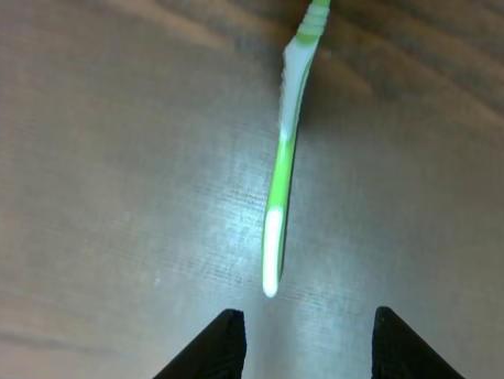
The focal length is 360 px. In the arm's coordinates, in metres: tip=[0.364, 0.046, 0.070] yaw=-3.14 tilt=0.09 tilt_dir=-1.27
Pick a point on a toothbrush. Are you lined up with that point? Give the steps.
Toothbrush: at (299, 53)
Where the gripper would land: (301, 208)
Gap right in the picture ≈ -0.001 m
Gap up in the picture ≈ 0.068 m
Picture right, in the arm's axes = (cos(yaw), sin(yaw)) = (cos(-3.14), sin(-3.14)) = (-1.000, -0.002)
Picture up, in the arm's axes = (-sin(yaw), cos(yaw)) = (0.002, -1.000)
Move = gap right × picture right + gap up × picture up = -0.001 × (-1.000, -0.002) + 0.068 × (0.002, -1.000) = (0.001, -0.068) m
Goal = tip + move = (0.364, 0.046) + (0.001, -0.068) = (0.365, -0.022) m
Distance to move = √(0.001² + (-0.068)²) = 0.068 m
Lined up (within 0.02 m)? 0.068 ≥ 0.02, so no
